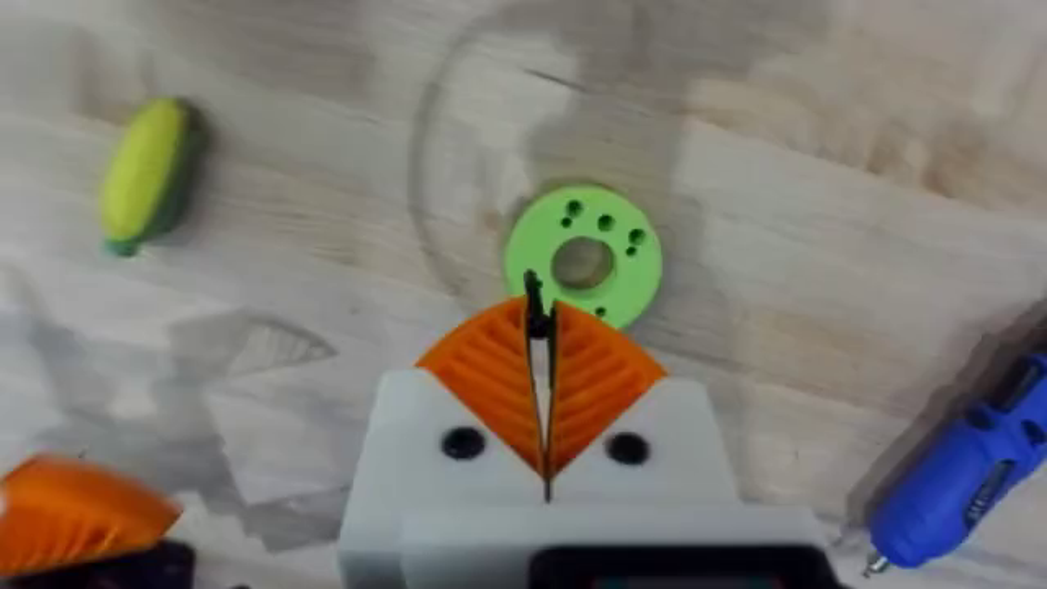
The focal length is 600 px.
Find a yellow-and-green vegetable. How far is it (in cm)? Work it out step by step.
Location: (146, 169)
Endpoints: (124, 255), (178, 98)
Span in pixels = √((178 − 124)² + (255 − 98)²) = 166 px
True span ≈ 9.3 cm
Distance from the camera = focal length × true span / span in pixels = 600 × 9.3 / 166 = 33.6 cm
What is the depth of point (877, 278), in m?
0.359
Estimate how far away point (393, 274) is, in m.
0.362
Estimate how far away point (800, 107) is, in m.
0.326
